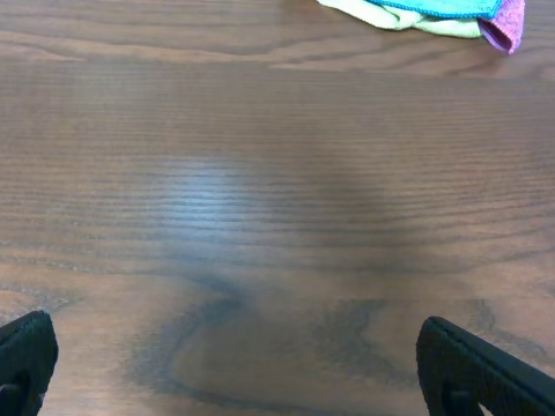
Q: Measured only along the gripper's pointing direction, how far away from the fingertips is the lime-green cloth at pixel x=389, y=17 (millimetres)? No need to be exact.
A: 281 millimetres
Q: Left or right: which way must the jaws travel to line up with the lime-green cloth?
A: right
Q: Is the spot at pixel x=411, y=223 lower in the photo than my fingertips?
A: no
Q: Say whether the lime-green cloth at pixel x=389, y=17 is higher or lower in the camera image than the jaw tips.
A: higher
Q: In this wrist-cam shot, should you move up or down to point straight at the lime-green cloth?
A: up
